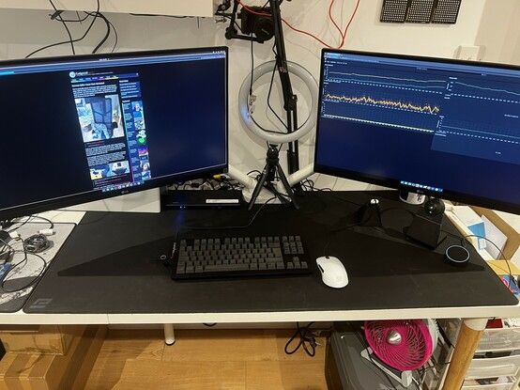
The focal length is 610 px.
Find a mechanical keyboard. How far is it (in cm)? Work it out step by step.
Location: (239, 257)
Edges: (173, 258), (306, 256)
Apparent size = √((306 - 173)² + (258 - 256)²) = 133 px
Actual size ≈ 35.8 cm
Distance = focal length · actual size / apparent size = 610 · 35.8 / 133 = 164.2 cm
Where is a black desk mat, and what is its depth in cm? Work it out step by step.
Location: (366, 256)
Edges: (51, 267), (486, 267)
Apparent size = 486 - 51 = 435 px
Actual size ≈ 115.6 cm
Distance = focal length · actual size / apparent size = 610 · 115.6 / 435 = 162.1 cm
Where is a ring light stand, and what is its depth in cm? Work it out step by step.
Location: (272, 136)
Edges: (274, 191), (276, 63)
Apparent size = √((276 - 274)² + (191 - 63)²) = 128 px
Actual size ≈ 39.2 cm
Distance = focal length · actual size / apparent size = 610 · 39.2 / 128 = 186.8 cm
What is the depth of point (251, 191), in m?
1.939
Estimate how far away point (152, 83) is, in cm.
157.8
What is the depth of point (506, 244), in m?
1.857
